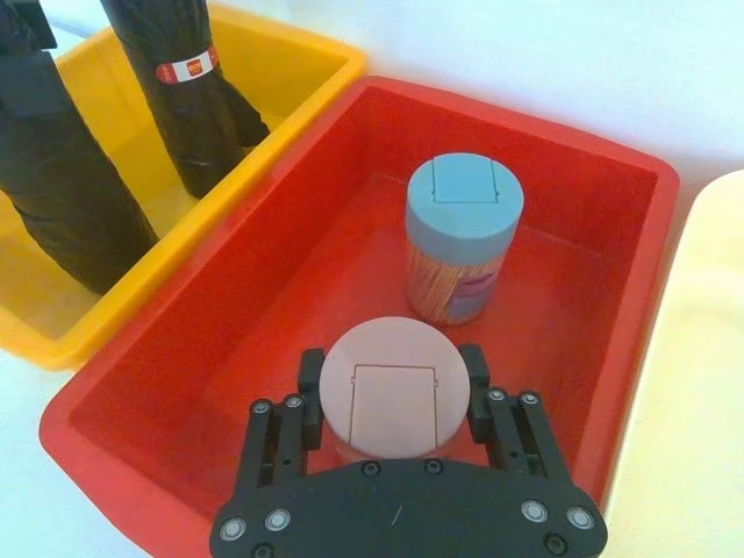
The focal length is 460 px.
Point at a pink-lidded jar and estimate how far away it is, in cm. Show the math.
Location: (393, 403)
Edges: (319, 387), (470, 387)
Span in pixels = 470 − 319 = 151 px
Real span ≈ 4.9 cm
Distance = focal length × real span / span in pixels = 460 × 4.9 / 151 = 14.9 cm
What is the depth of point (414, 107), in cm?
25.9
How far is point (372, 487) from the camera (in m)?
0.106
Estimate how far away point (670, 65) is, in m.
0.211
